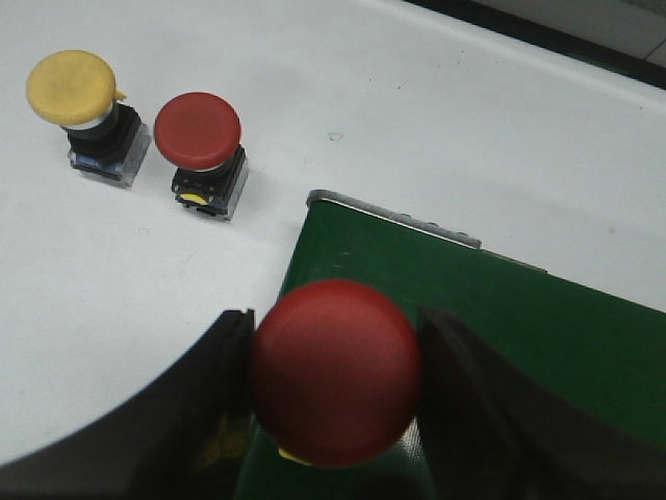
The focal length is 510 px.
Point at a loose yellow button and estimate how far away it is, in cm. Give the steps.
Location: (78, 104)
Edges: (31, 108), (111, 69)
Size in pixels = √((111 - 31)² + (108 - 69)²) = 89 px
True size ≈ 3.8 cm
Distance = focal length × true size / size in pixels = 510 × 3.8 / 89 = 21.8 cm
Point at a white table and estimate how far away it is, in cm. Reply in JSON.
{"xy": [416, 104], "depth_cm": 33.1}
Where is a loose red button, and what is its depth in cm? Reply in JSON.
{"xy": [201, 146], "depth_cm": 22.7}
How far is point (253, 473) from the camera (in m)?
0.194
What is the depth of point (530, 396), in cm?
8.1
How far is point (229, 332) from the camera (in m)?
0.106
